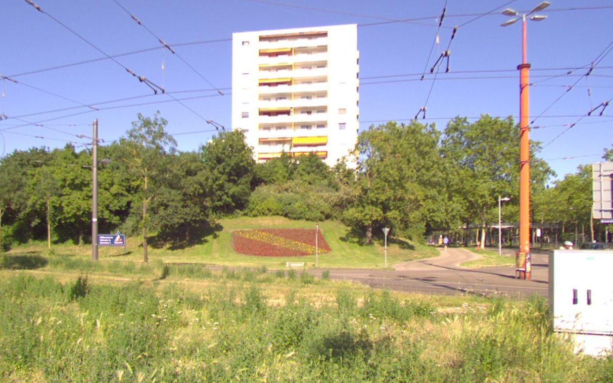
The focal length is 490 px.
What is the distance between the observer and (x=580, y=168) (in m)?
71.6

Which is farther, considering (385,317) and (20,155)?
(20,155)

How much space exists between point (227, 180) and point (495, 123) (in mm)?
41617

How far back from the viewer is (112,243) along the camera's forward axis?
43.9m

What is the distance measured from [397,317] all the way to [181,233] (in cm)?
4456

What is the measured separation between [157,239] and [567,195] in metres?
64.5

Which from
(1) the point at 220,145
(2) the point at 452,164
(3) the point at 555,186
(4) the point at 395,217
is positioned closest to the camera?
(4) the point at 395,217

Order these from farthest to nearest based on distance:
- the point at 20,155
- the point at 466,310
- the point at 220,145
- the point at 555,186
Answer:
1. the point at 555,186
2. the point at 20,155
3. the point at 220,145
4. the point at 466,310

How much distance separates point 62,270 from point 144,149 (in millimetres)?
7026

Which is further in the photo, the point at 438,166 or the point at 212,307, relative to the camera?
the point at 438,166

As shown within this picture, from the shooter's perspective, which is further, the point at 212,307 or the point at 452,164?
the point at 452,164

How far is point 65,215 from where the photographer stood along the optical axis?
161 feet

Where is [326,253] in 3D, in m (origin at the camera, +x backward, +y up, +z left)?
(-44.38, -5.37, -1.75)

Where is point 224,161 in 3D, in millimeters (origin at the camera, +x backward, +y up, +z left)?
(-51897, 3122, 8705)

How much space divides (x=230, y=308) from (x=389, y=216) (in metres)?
37.1

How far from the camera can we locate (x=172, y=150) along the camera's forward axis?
24867mm

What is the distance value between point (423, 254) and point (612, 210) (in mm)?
21896

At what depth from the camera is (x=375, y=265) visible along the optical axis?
39872mm

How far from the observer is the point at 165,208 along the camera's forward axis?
45147mm

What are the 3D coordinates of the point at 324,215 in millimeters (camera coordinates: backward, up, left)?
(-53638, -2618, -1891)

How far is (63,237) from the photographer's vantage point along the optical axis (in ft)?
191

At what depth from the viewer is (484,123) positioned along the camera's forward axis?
73923 millimetres

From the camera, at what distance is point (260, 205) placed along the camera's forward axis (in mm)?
54118
